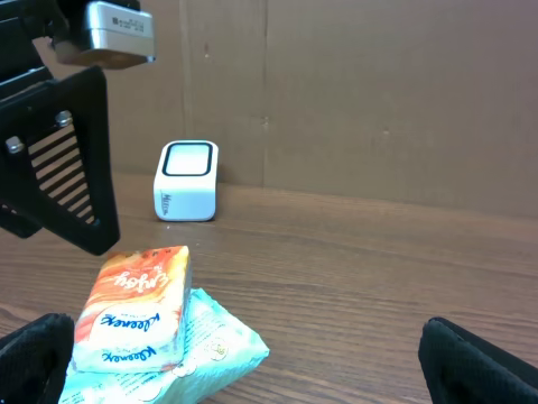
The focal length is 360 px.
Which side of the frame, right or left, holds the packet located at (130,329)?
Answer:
left
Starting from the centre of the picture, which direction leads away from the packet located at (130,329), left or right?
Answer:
right
